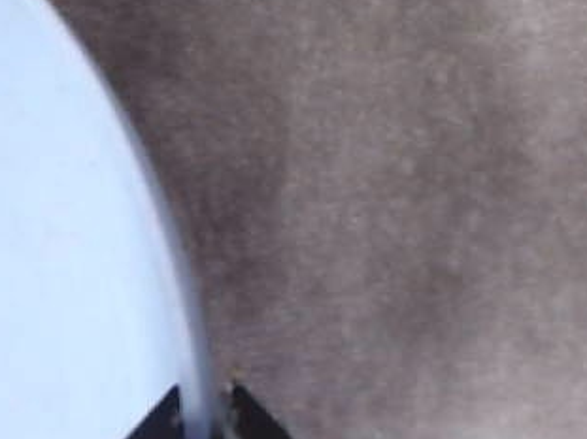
Depth to pixel [312, 19], please. No need to be exact.
9 inches
depth of pixel [27, 389]
No need to be exact.
6 inches
Let me know the depth of pixel [586, 221]. No need to be exact.
7 inches
